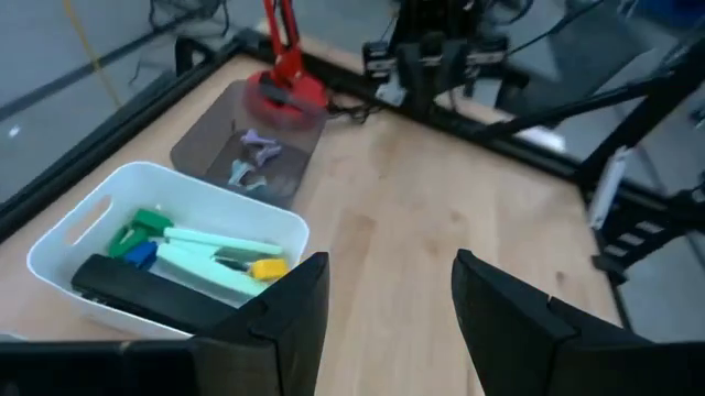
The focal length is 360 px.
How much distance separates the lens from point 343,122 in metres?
0.633

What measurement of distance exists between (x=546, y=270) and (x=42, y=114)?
2024mm

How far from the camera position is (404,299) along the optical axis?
1.393 ft

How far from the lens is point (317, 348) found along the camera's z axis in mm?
88

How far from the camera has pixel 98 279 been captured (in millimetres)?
285

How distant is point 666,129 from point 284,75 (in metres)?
4.134

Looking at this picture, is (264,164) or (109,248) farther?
(264,164)

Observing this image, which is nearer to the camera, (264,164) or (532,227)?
(264,164)

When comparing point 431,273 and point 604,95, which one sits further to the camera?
point 604,95

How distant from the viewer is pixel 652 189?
73.3 centimetres

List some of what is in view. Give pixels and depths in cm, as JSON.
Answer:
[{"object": "grey tray", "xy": [209, 127], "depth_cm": 44.9}, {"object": "staplers", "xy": [209, 254], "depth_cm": 35.8}, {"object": "white bin", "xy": [65, 226], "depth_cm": 29.3}, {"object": "staple removers", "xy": [252, 149], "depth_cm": 51.0}]

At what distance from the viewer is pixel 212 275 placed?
0.342 m

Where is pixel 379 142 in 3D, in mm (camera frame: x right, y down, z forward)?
(42, -104, 622)

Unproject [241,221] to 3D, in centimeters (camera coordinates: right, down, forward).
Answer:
(-12.1, 2.1, 38.1)

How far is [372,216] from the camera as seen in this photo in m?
0.502

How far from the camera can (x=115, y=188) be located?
0.338m

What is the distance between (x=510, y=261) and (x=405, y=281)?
17.9 cm

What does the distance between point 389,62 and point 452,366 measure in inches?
14.98
